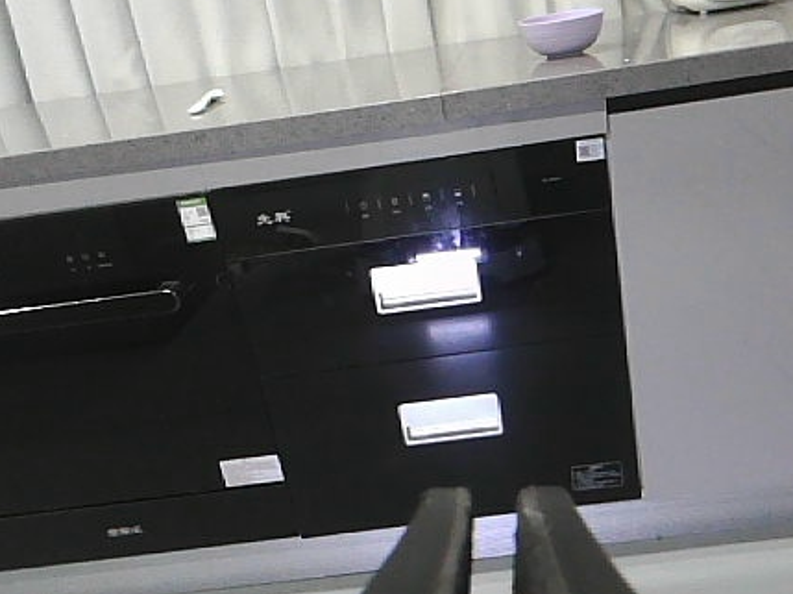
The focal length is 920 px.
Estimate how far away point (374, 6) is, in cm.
183.8
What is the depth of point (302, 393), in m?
1.470
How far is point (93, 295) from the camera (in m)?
1.407
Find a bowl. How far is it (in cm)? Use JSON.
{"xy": [564, 32], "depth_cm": 136.3}
